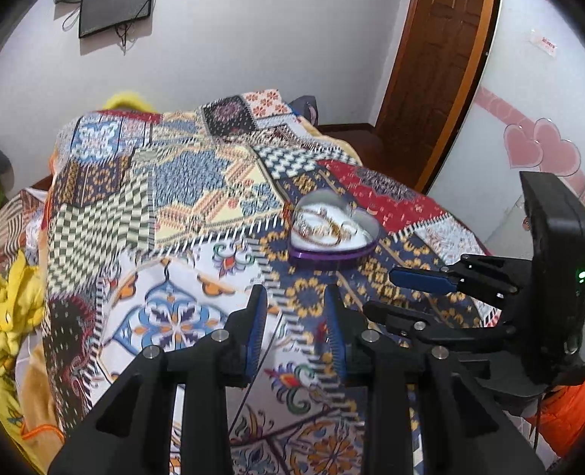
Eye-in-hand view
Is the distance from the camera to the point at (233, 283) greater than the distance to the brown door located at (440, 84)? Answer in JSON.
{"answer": false}
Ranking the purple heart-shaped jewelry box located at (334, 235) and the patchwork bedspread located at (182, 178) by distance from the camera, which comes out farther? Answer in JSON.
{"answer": "patchwork bedspread"}
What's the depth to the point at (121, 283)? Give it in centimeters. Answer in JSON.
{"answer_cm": 17.4}
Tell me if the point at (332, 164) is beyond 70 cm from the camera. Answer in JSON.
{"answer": false}
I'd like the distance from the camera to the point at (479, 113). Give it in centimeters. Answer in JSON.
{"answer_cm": 71.8}
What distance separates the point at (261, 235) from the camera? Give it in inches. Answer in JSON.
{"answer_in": 10.6}
